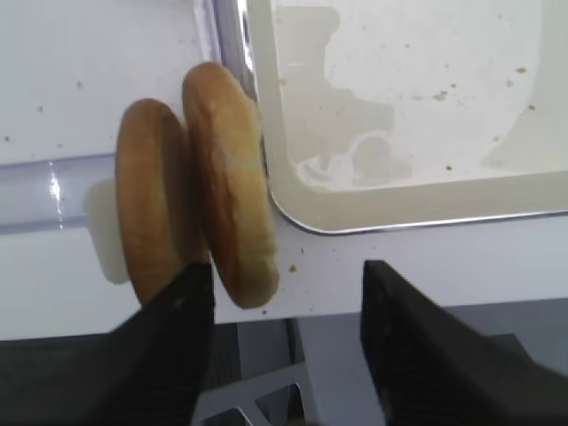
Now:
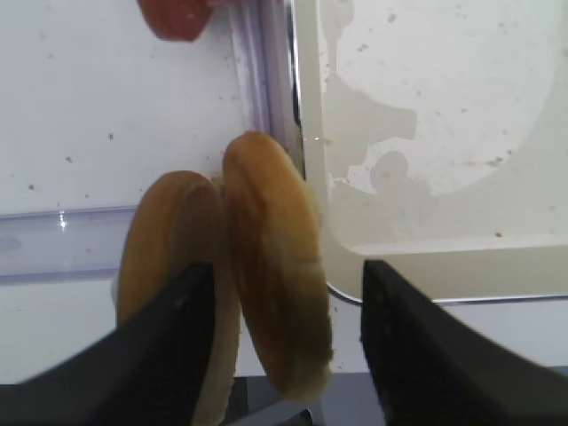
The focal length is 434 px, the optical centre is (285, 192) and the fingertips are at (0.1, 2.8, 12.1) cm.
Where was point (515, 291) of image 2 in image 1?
[467, 215]
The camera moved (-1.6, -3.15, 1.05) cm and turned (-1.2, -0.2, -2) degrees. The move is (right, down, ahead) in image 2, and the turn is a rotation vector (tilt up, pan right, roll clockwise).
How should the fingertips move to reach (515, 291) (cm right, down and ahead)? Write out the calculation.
In image 1: (467, 215)
Lens distortion: small
With the camera's turn undone = (467, 215) rotated by (1.2, 0.2, 2) degrees = (468, 212)
Shift in y = 212 - 291 = -79 px
Pixels from centre = 212 - 192 = 20 px
Depth = (focal length * move down - pixels from centre * move ahead) / shift = (434 * (-3.15) - 20 * 1.05) / (-79) = (-1367.1 - 21) / (-79) = -1388.1 / (-79) = 17.6 cm
Right of the camera = (x - centre x) * depth / focal length = (515 - 285) * 17.6 / 434 = 9.3 cm
Down from the camera = (y - centre y) * depth / focal length = (291 - 192) * 17.6 / 434 = 4.0 cm
From the fingertips = (right, down, depth) - fingertips = (9.3, 4.0, 17.6) - (0.1, 2.8, 12.1) = (9.2, 1.2, 5.5) cm
Is that point where the fingertips would close? no
